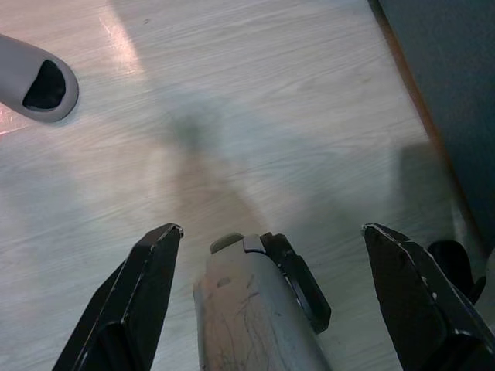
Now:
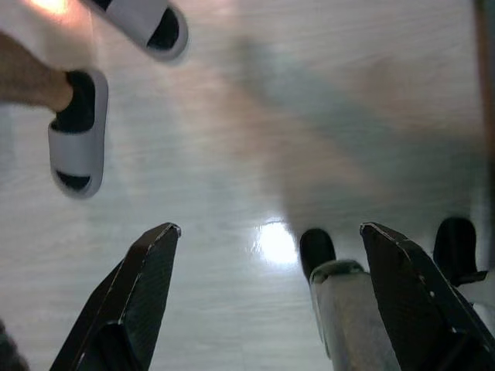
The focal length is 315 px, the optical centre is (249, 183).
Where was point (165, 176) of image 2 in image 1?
[67, 264]
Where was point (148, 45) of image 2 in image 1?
[26, 105]
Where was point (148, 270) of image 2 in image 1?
on the gripper
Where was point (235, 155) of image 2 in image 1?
[157, 219]
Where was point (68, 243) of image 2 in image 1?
out of view
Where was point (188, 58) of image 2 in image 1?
[82, 113]
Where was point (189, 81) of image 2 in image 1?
[87, 140]
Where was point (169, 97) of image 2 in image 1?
[63, 163]
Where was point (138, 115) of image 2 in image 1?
[22, 191]
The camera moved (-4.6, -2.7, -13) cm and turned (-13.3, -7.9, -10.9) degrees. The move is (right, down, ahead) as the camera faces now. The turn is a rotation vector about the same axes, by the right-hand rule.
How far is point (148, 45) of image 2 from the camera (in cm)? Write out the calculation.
Same point in image 1: (26, 105)
Lens distortion: small
Without the rotation = (26, 105) rotated by (13.3, 7.9, 10.9) degrees = (93, -7)
Disparity in x = 93 - 148 = -55 px
Pixels from centre = 93 - 249 = -156 px
Depth = (focal length * move right - pixels from centre * move ahead) / disparity = (315 * (-4.6) - (-156) * (-13)) / (-55) = (-1449 - 2028) / (-55) = -3477 / (-55) = 63.2 cm
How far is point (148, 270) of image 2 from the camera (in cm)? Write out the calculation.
Same point in image 1: it moves with the camera, so can't triangulate
Depth: about 8.2 cm
